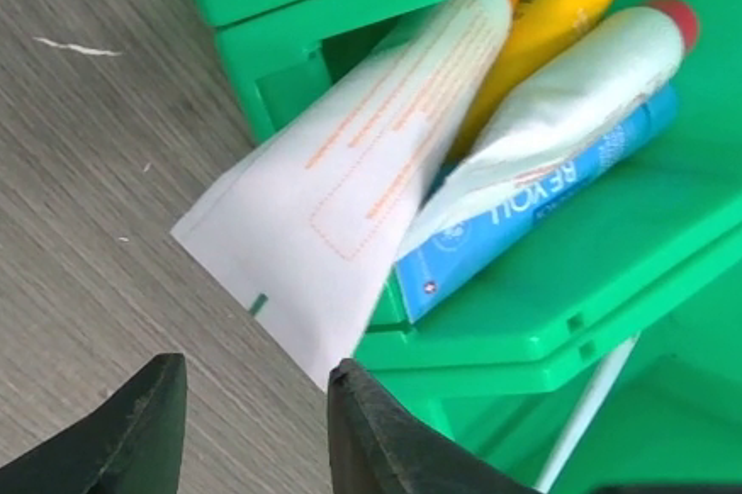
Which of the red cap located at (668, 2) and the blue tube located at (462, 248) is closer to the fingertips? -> blue tube
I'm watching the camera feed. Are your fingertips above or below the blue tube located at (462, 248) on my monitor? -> below
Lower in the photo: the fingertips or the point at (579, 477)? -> the point at (579, 477)
